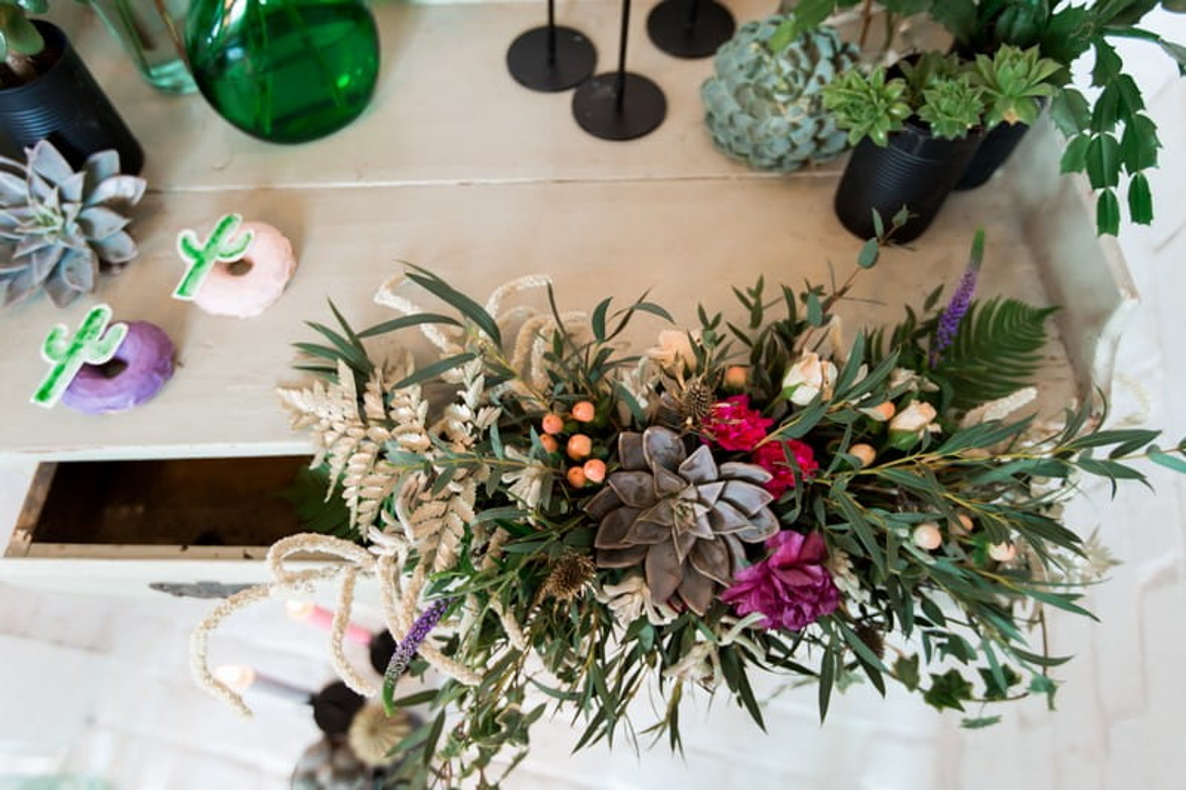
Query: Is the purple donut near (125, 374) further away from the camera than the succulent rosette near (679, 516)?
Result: Yes.
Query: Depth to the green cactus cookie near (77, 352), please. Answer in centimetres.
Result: Somewhere near 78.2 centimetres.
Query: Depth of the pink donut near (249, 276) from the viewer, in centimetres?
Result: The depth is 82.1 centimetres.
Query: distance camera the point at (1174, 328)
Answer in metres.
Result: It's roughly 0.982 metres from the lens.
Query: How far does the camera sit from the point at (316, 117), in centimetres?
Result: 89.7 centimetres.
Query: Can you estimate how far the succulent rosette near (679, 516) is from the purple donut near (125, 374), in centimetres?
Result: The distance is about 40.3 centimetres.
